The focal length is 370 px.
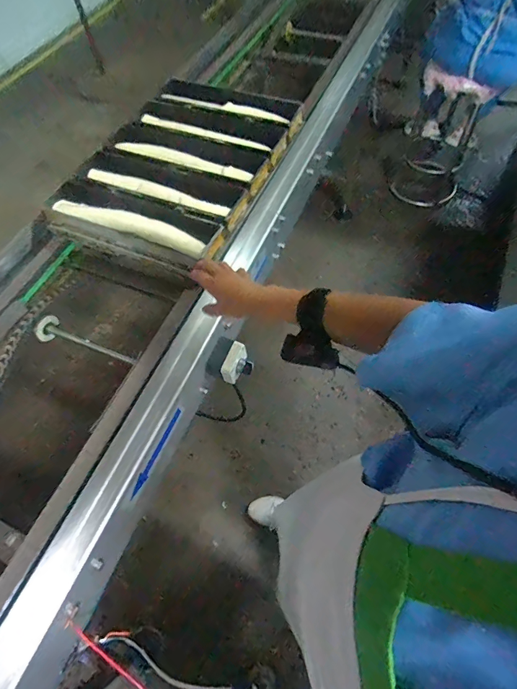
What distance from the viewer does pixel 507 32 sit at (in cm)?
123.5

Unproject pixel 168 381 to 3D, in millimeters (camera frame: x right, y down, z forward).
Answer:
(-175, 73, 711)

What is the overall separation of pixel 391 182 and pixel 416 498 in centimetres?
232.2

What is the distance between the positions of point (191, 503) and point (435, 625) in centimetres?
125.8

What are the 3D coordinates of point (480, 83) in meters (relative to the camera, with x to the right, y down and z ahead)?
(0.878, -1.035, 1.450)

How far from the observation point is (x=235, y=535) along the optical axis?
1.294m

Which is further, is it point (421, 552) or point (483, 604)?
point (421, 552)

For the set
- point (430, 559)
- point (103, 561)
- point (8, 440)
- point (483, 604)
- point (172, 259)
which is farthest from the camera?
point (8, 440)

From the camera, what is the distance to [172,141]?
35.27 inches

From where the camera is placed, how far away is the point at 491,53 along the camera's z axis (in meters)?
1.316

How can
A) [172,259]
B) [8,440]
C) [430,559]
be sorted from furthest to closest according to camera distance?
[8,440], [172,259], [430,559]

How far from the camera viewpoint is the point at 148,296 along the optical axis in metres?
0.800

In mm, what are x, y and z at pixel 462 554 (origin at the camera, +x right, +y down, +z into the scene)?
(103, 106, 185)

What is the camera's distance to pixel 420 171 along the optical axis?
2015 mm

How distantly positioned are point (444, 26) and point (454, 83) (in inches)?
8.97

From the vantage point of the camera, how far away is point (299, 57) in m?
1.223

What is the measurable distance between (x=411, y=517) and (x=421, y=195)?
2325mm

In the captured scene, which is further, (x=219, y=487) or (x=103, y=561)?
(x=219, y=487)

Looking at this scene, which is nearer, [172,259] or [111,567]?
[111,567]

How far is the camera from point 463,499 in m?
0.198

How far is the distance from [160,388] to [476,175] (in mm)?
2094

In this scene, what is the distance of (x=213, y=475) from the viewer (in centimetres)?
131.5

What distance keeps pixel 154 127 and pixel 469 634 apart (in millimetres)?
1043
